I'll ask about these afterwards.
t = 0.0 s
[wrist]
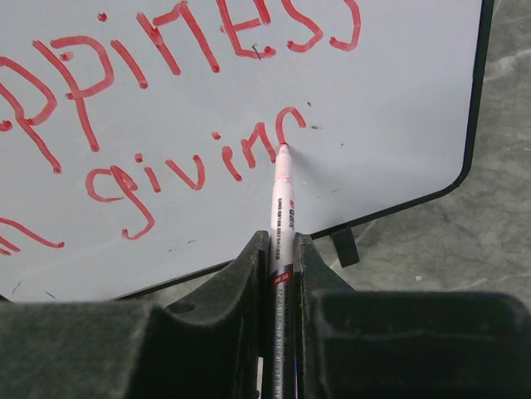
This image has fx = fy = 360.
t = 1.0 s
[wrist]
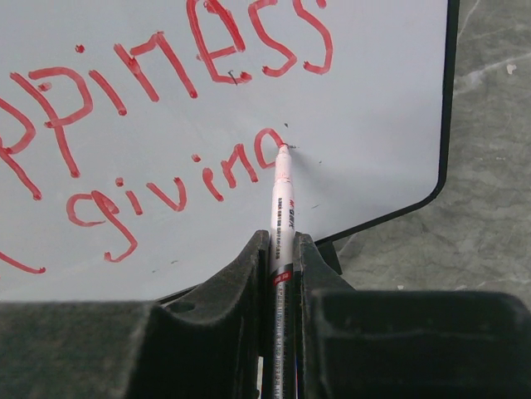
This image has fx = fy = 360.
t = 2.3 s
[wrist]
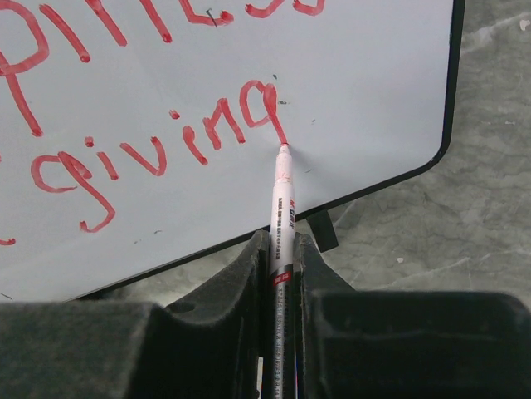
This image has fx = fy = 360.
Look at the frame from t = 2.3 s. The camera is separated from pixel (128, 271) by 22.2cm.
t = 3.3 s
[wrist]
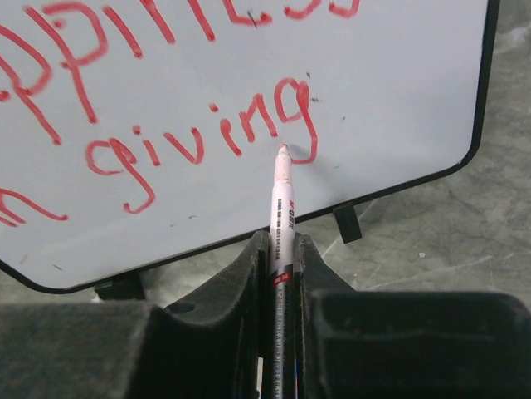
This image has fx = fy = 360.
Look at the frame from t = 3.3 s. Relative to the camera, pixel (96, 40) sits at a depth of 14.9cm.
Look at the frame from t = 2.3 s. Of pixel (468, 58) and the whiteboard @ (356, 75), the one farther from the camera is pixel (468, 58).
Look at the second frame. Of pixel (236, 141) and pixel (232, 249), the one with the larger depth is pixel (232, 249).
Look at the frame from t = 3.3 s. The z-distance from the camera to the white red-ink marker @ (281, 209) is 15.2cm.
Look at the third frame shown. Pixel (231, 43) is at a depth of 14.1cm.
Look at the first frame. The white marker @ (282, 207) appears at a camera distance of 15.3cm.
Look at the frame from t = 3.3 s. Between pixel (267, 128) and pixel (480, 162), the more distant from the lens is pixel (480, 162).
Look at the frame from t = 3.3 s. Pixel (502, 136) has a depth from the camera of 24.3cm.
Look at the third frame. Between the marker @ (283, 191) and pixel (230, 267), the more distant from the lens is the marker @ (283, 191).
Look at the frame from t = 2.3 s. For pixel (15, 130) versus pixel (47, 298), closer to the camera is pixel (15, 130).
